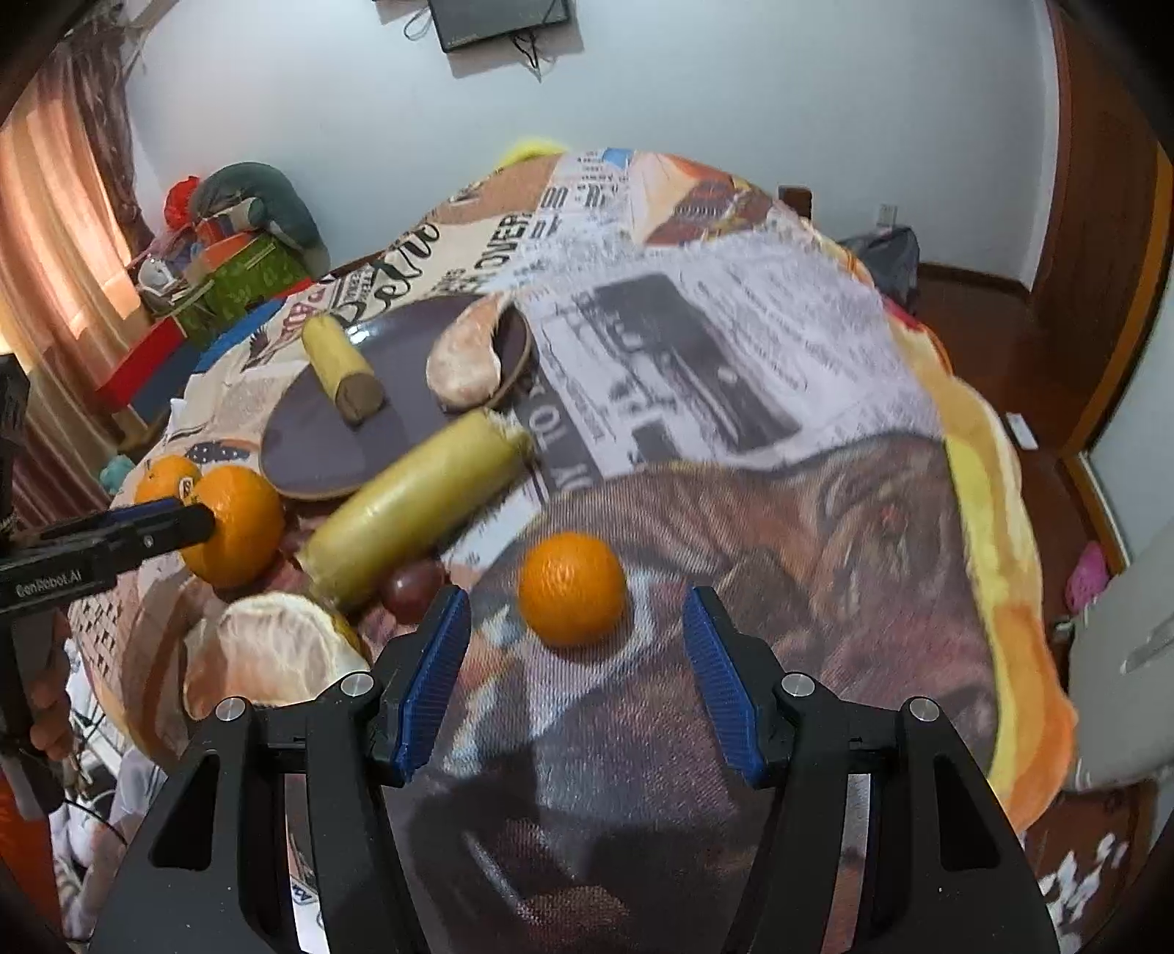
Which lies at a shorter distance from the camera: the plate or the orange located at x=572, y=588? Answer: orange
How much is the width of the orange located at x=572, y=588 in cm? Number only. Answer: 3.3
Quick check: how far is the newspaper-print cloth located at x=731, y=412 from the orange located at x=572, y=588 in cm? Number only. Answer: 13.3
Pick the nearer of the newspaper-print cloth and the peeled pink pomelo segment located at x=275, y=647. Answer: peeled pink pomelo segment
